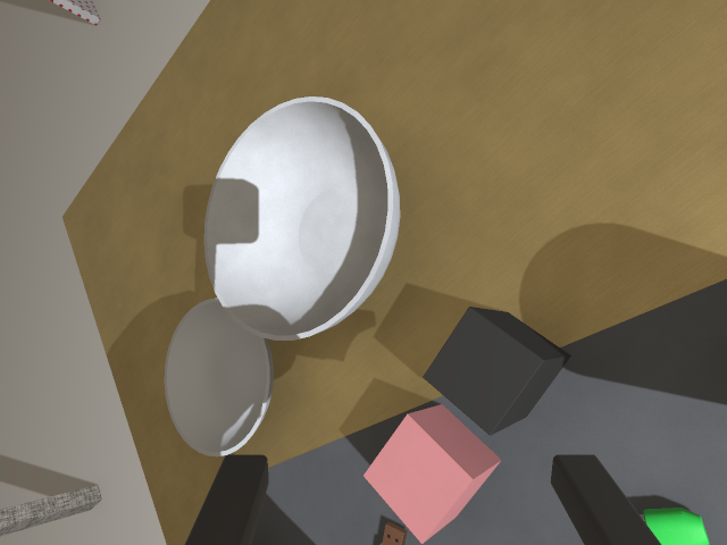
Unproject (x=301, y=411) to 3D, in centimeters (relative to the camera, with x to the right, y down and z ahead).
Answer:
(-4.2, 9.3, 32.8)

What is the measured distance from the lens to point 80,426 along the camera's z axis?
1.795 meters

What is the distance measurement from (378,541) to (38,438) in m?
2.178

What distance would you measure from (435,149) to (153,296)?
0.283 metres

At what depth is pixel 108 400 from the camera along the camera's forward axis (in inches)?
67.56

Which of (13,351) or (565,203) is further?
(13,351)

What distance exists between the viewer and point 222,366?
368 mm

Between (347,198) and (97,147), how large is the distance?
78.59 inches

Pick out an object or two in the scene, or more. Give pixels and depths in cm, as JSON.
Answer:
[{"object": "bowl", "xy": [301, 219], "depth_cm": 34.1}, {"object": "block", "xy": [494, 368], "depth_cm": 20.2}, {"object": "cube", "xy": [431, 469], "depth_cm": 22.9}, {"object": "plug", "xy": [676, 526], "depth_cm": 20.0}]

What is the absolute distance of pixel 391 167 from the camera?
0.842 ft

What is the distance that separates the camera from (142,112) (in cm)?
47.3

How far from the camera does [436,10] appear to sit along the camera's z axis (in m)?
0.305

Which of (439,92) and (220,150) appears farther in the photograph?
(220,150)

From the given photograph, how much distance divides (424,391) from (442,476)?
61 millimetres

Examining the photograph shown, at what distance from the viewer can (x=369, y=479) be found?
0.246 m

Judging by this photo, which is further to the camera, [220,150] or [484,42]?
[220,150]

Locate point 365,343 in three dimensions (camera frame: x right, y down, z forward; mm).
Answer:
(1, 45, 306)

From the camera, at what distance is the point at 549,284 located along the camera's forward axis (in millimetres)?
250
